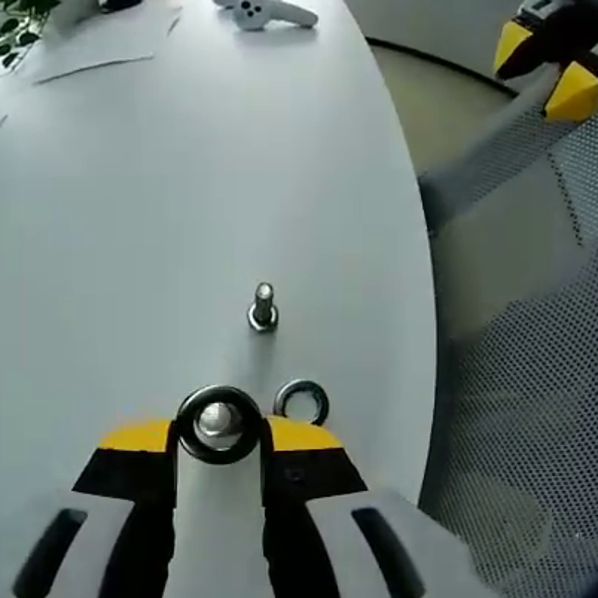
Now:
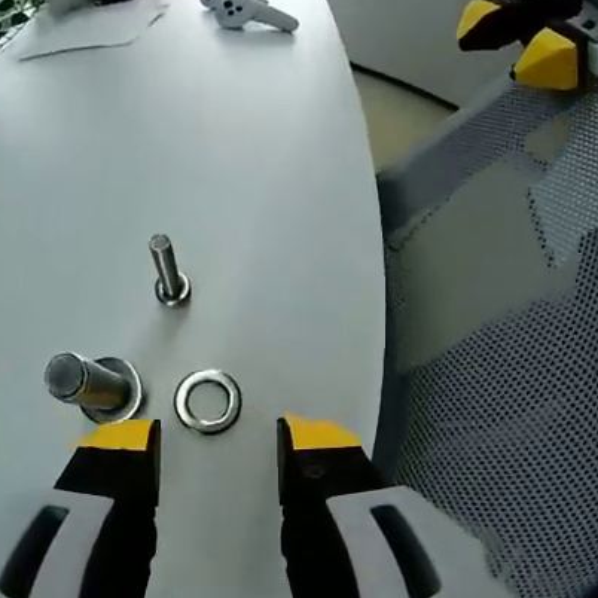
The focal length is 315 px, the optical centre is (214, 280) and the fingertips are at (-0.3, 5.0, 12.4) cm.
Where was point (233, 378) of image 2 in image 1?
[319, 384]
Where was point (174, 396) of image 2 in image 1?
[273, 407]
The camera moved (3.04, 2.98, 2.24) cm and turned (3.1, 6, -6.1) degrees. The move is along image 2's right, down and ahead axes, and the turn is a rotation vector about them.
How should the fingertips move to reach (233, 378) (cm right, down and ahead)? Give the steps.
Match in image 1: (319, 384)
Lens distortion: too large to triangulate
Depth by eye ≈ 16.7 cm
Right of the camera = (x - centre x) * depth / focal length = (233 - 214) * 16.7 / 315 = 1.0 cm
Down from the camera = (y - centre y) * depth / focal length = (378 - 280) * 16.7 / 315 = 5.2 cm
Offset = (right, down, depth) - fingertips = (1.0, 5.2, 16.7) - (-0.3, 5.0, 12.4) = (1.3, 0.2, 4.3) cm
Between the fingers? no
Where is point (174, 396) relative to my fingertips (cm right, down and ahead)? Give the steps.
Match in image 1: (273, 407)
Lens distortion: too large to triangulate
Depth by eye ≈ 16.1 cm
Right of the camera ≈ -2.1 cm
Down from the camera ≈ 6.2 cm
Offset = (right, down, depth) - fingertips = (-2.1, 6.2, 16.1) - (-0.3, 5.0, 12.4) = (-1.8, 1.2, 3.7) cm
Between the fingers? no
